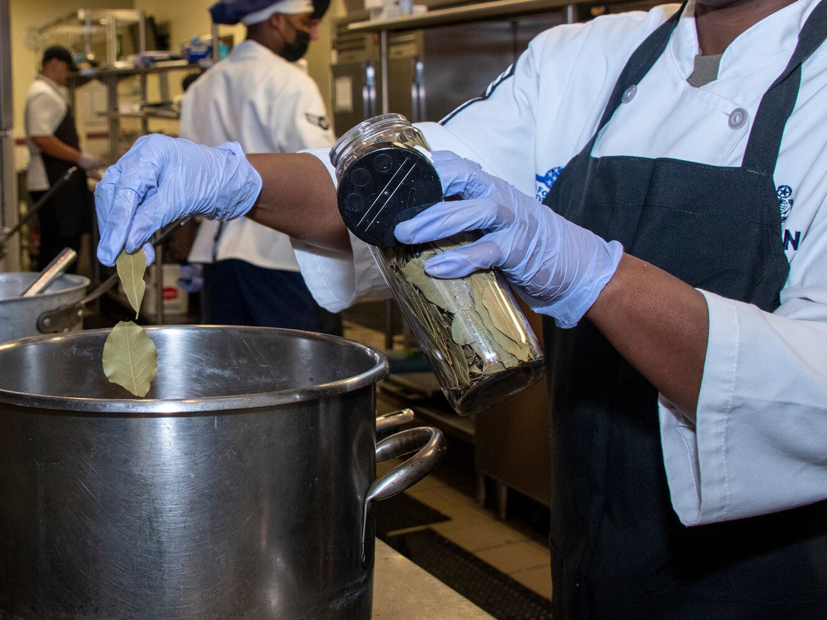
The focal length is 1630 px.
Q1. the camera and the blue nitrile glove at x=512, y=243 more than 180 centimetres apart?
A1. nope

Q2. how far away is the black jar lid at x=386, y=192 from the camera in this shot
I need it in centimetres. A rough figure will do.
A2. around 120 centimetres

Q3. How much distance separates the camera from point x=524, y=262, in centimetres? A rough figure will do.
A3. around 126 centimetres

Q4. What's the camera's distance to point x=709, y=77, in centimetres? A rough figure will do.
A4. around 157 centimetres

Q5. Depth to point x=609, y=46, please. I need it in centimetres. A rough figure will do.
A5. around 169 centimetres

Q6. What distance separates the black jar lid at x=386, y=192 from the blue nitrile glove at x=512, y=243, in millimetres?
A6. around 114 millimetres

